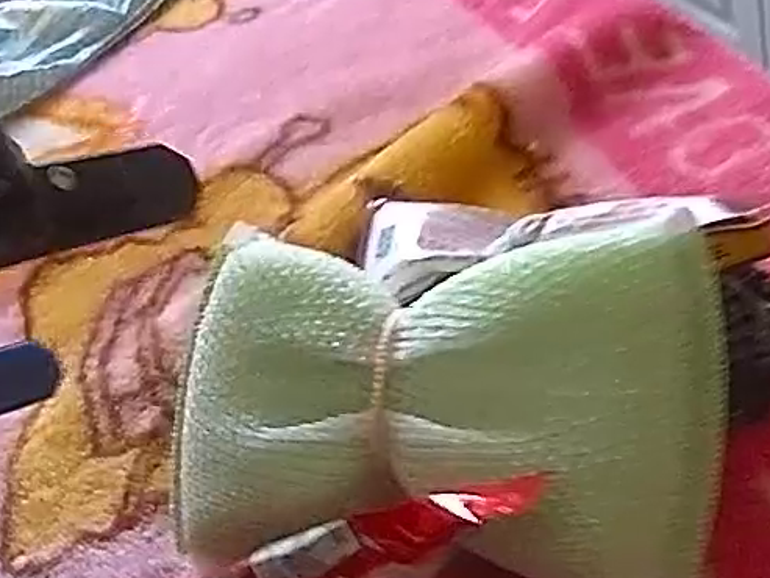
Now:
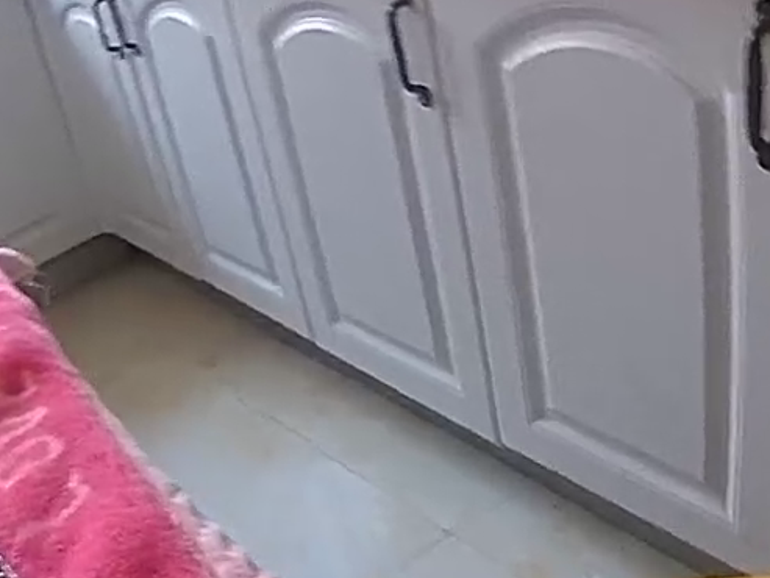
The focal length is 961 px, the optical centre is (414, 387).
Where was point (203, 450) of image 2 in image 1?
hidden
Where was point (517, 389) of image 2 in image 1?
out of view
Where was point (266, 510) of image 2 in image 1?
hidden
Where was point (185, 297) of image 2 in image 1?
hidden
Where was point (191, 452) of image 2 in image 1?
hidden
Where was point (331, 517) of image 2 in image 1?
out of view
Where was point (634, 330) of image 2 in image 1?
out of view
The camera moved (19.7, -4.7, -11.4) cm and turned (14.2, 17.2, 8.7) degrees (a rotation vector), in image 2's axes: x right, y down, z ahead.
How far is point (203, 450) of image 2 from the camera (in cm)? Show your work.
In image 1: hidden, so can't triangulate
Depth ≈ 143.3 cm
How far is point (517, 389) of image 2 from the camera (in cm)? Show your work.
In image 1: out of view, so can't triangulate
Depth ≈ 105.8 cm
